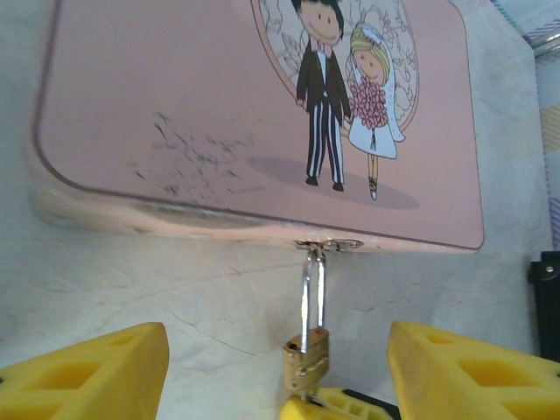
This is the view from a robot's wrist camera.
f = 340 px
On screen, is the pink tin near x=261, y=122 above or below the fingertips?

Above

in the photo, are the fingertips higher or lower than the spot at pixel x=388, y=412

Higher

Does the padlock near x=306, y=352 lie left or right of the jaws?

Right

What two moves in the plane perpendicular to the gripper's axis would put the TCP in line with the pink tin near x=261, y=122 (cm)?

0.6 centimetres left; 4.6 centimetres up

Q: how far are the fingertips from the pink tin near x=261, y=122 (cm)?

Approximately 7.7 centimetres

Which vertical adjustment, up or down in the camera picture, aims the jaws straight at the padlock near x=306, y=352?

Down

